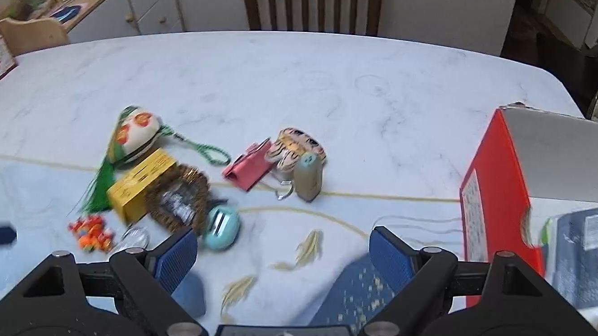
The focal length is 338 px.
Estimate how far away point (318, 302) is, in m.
0.245
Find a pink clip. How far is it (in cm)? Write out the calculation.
Location: (249, 165)
Edge pixels: (232, 183), (268, 150)
Span in pixels = sqrt((268 - 232)^2 + (183 - 150)^2) = 49 px
Real span: about 4.7 cm
Distance from the camera = focal length * real span / span in pixels = 338 * 4.7 / 49 = 32.4 cm
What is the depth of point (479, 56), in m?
0.455
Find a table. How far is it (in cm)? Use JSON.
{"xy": [287, 77], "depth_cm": 43.9}
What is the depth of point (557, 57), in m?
0.996
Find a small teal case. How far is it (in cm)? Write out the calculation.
Location: (222, 228)
Edge pixels: (217, 252), (227, 205)
Span in pixels = sqrt((227 - 217)^2 + (252 - 205)^2) = 48 px
Real span: about 4.1 cm
Distance from the camera = focal length * real span / span in pixels = 338 * 4.1 / 48 = 28.9 cm
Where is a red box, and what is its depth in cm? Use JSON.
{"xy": [499, 207], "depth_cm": 20.3}
